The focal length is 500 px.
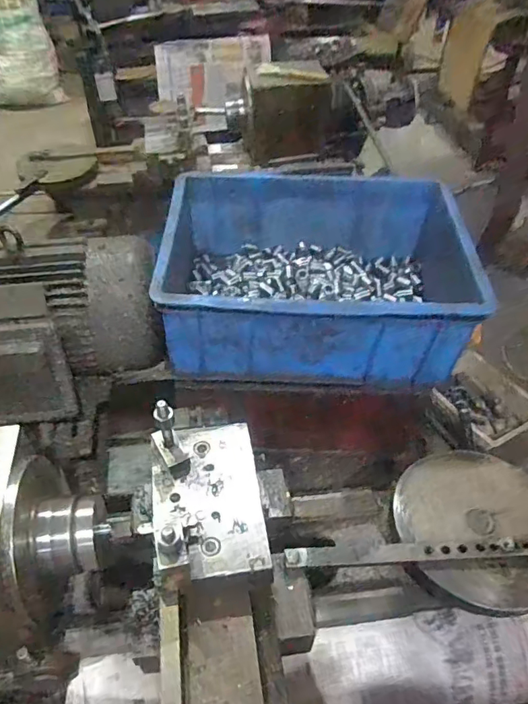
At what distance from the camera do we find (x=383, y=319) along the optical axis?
59.7cm

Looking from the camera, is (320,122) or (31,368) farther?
(320,122)

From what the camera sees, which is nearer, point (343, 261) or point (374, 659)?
point (374, 659)

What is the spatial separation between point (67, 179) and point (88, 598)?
1.07 meters

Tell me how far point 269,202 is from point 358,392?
32.8 cm

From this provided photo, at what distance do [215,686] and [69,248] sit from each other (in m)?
0.56

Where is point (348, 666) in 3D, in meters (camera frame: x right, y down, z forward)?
(0.098, 0.361, 0.539)

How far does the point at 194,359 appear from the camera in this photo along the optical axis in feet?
2.13

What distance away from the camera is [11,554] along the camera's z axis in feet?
1.21

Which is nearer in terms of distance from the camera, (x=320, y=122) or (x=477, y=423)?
(x=477, y=423)

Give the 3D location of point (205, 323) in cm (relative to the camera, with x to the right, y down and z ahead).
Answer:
(-7.1, -3.3, 61.0)

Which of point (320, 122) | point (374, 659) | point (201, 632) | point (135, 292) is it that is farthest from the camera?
point (320, 122)

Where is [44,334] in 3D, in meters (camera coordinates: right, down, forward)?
(-0.267, -0.021, 0.597)

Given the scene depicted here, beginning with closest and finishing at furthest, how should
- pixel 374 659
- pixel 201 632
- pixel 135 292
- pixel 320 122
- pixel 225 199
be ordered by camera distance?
pixel 201 632 → pixel 374 659 → pixel 135 292 → pixel 225 199 → pixel 320 122

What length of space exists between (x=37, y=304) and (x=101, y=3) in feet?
7.79

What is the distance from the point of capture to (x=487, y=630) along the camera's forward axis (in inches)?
21.97

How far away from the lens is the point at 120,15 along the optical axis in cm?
242.4

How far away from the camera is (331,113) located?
3.961ft

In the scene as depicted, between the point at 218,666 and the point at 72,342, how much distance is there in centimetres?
43.4

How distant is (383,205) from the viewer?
82.8cm

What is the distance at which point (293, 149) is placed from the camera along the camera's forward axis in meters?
1.25

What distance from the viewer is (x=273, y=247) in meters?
0.84

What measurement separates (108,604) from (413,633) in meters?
0.35
